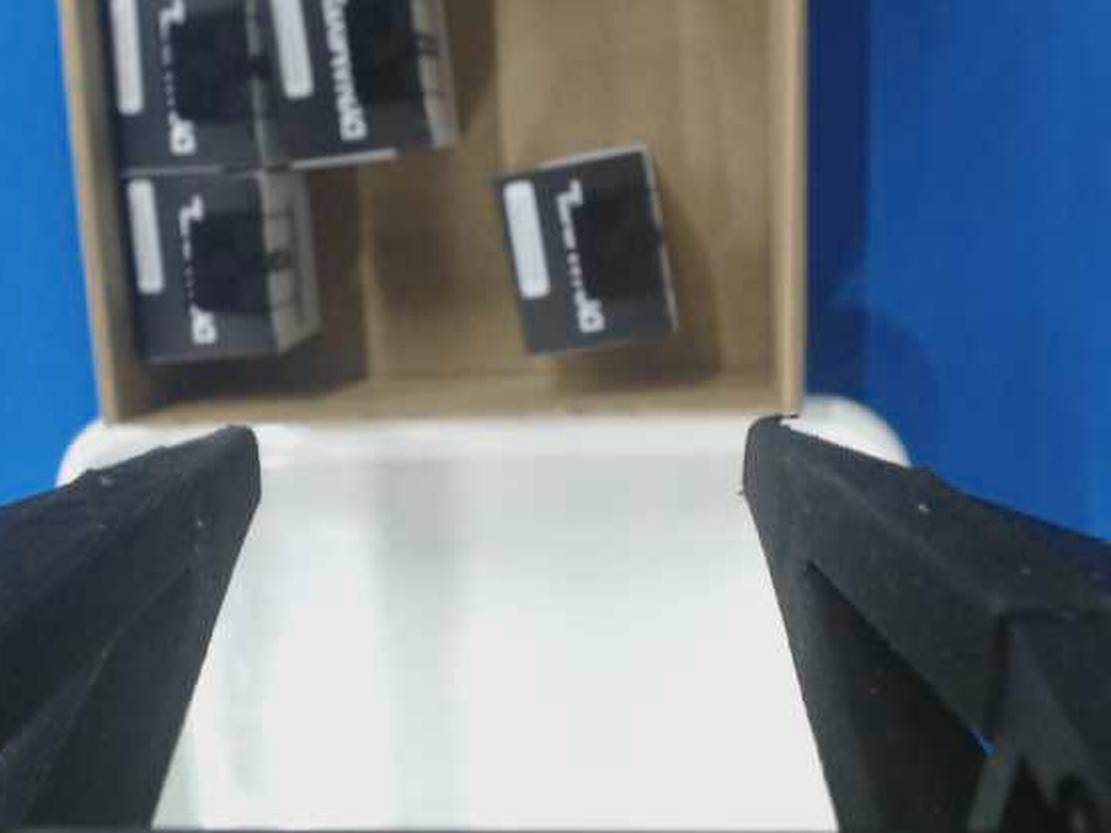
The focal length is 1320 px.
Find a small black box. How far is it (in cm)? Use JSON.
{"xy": [583, 217], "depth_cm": 40.2}
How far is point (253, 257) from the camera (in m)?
0.419
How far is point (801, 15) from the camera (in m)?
0.364
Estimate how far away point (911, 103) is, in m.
0.429
